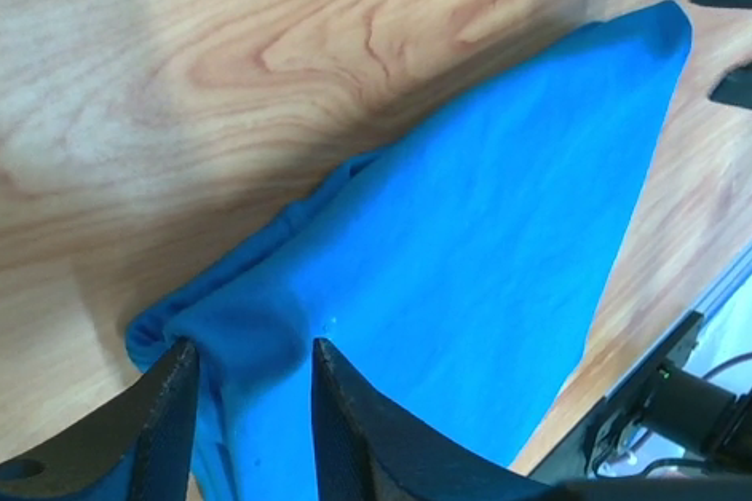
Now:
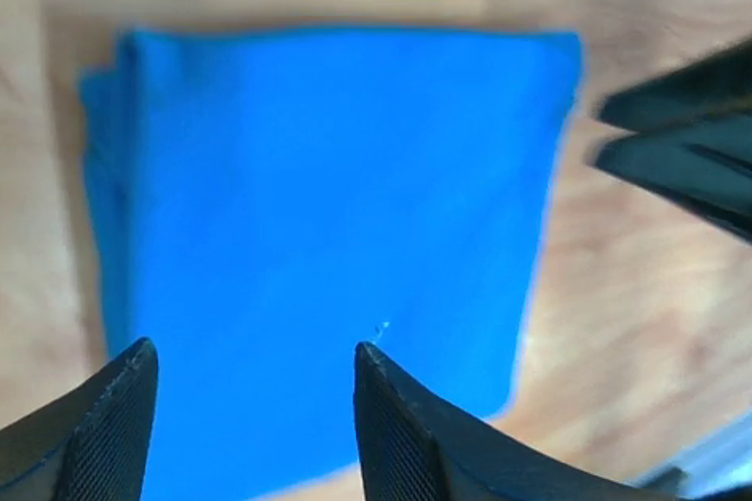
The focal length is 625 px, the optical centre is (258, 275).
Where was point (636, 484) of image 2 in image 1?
[663, 338]
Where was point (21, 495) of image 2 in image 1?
on the gripper
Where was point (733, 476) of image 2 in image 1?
[734, 297]
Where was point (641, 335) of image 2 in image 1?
[682, 206]
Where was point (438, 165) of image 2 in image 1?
[543, 123]
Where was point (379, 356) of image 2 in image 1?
on the gripper
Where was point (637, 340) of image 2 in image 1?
[679, 212]
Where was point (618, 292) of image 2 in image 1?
[669, 173]
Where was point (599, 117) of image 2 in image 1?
[703, 5]
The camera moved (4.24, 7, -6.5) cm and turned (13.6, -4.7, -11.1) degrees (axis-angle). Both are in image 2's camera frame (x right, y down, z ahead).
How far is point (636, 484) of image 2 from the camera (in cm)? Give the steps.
Same point in image 1: (663, 338)
Lens distortion: small
Corrected for the turn = (663, 338) rotated by (-13.6, 4.7, 11.1) degrees = (735, 598)
Parallax in y = 598 - 484 = 114 px
Pixels from centre = 598 - 275 = 323 px
Depth = (focal length * move down - pixels from centre * move ahead) / parallax = (625 * 7 - 323 * (-6.5)) / 114 = (4375 - (-2099.5)) / 114 = 6474.5 / 114 = 56.8 cm
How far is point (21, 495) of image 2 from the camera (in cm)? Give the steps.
Same point in image 1: it moves with the camera, so can't triangulate
Depth ≈ 6.6 cm
